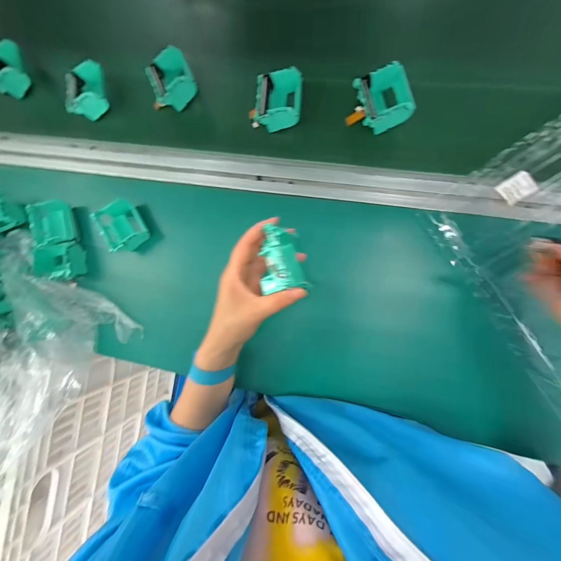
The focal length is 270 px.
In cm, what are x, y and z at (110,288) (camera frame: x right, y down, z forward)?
(-28.1, 1.3, 44.2)

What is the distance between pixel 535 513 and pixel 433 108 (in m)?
0.690

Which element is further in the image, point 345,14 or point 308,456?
point 345,14

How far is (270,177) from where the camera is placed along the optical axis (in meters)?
0.424

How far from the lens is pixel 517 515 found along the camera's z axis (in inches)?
7.73

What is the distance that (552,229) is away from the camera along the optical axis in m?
0.333

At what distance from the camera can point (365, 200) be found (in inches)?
16.36

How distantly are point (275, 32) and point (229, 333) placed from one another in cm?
67.6

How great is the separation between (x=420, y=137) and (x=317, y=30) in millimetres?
333

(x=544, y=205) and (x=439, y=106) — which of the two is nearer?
(x=544, y=205)

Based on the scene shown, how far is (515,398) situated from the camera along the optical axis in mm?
366

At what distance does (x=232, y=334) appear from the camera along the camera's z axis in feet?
0.965

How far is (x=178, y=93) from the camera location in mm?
406

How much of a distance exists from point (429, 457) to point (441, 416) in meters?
0.233

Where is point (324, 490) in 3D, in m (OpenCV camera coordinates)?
(0.031, 0.150, 0.191)

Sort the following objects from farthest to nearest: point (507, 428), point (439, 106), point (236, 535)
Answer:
point (439, 106) > point (507, 428) > point (236, 535)

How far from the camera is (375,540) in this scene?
0.160 meters

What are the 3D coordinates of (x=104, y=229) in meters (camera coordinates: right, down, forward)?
(-0.275, -0.079, 0.419)

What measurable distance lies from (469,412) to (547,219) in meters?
0.291

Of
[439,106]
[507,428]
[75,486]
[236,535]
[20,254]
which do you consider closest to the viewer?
[236,535]

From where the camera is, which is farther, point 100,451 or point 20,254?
point 100,451

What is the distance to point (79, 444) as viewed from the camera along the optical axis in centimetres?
48.3

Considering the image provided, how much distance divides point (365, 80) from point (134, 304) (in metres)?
0.495
